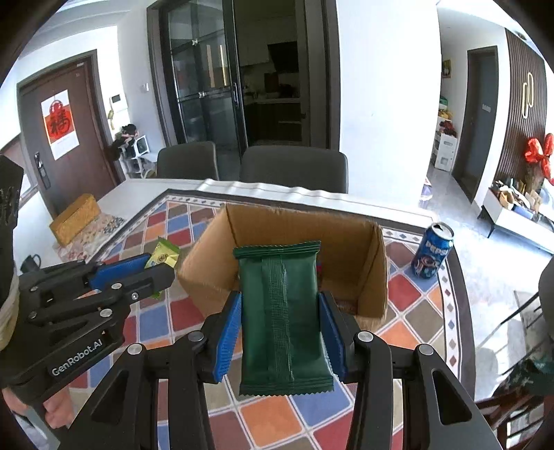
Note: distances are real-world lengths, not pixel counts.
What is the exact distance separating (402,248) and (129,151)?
232.1 centimetres

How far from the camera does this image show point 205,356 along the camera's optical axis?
67 millimetres

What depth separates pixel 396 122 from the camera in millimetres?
977

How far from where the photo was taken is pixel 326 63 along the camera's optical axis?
93.7cm

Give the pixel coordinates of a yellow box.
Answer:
[74, 220]

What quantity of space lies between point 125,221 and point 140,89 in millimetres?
1720

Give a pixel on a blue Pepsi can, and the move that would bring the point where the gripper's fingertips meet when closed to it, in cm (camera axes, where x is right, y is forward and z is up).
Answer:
[433, 254], offset (27.8, 18.7, 0.6)

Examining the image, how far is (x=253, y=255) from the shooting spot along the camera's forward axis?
12.1 centimetres

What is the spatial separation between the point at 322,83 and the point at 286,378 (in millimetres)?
1516

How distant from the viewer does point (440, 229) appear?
0.311m

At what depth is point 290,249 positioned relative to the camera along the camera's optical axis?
123 millimetres

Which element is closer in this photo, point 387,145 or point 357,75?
point 357,75

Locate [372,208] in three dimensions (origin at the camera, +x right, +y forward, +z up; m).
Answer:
(0.261, 0.559, 0.084)

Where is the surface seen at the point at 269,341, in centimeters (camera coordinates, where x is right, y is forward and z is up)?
(-0.5, 10.4, -5.5)

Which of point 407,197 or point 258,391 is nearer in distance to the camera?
point 258,391

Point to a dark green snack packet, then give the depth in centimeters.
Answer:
(282,318), 10.7 centimeters

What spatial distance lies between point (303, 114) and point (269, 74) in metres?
2.162

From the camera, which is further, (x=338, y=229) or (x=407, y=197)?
(x=407, y=197)

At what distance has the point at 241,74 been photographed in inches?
47.02

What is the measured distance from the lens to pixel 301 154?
0.651 metres
